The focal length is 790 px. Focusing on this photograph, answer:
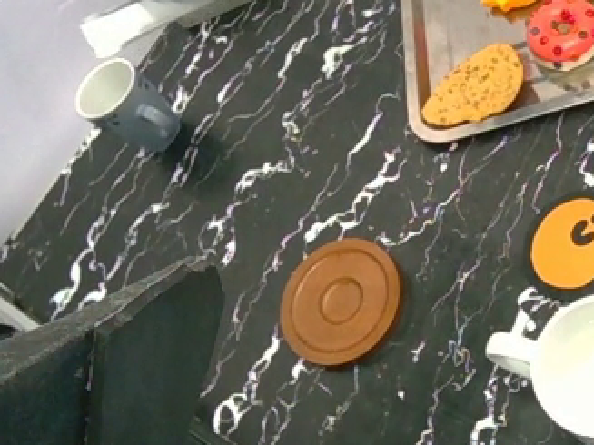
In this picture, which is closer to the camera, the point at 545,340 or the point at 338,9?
the point at 545,340

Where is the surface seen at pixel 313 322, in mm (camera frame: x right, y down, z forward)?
(16, 82, 667)

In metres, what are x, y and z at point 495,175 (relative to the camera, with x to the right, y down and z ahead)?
(0.166, -0.039, 0.644)

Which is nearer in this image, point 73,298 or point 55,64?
point 73,298

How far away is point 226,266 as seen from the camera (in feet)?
2.49

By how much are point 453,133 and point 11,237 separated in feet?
1.75

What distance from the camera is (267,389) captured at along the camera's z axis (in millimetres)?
676

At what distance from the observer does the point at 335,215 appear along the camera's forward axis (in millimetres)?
717

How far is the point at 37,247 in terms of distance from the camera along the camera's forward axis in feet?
2.99

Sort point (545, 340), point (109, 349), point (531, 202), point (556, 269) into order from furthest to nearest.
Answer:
point (531, 202)
point (556, 269)
point (545, 340)
point (109, 349)

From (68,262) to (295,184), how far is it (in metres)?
0.27

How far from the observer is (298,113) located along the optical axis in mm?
795

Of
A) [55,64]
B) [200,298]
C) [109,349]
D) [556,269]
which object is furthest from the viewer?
[55,64]

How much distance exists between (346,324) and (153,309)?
53.2 centimetres

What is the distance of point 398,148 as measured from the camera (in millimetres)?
711

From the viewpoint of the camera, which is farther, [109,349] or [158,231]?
[158,231]

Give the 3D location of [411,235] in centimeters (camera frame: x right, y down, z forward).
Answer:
(9.8, 1.1, 66.5)

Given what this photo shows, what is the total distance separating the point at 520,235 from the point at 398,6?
0.30 m

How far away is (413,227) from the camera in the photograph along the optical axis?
2.184 feet

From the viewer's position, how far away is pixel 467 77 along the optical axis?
2.210ft

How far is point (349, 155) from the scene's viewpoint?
2.419ft

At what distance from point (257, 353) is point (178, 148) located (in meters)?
0.27

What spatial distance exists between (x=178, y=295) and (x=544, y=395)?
1.222 ft
